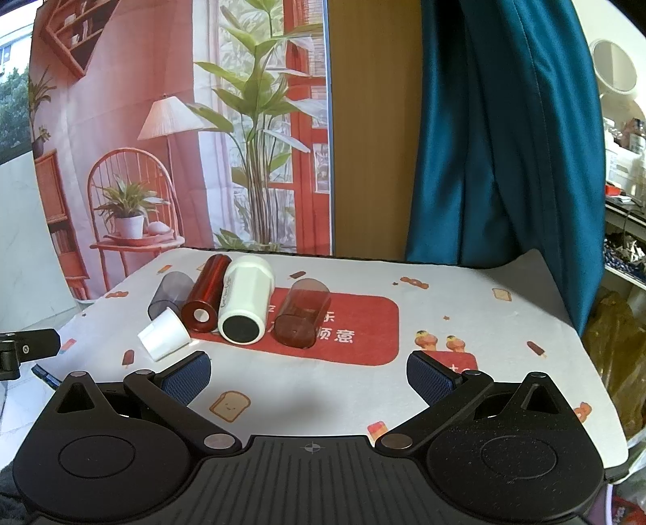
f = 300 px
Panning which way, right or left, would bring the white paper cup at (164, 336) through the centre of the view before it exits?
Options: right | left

left

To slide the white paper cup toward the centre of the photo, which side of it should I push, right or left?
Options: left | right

left

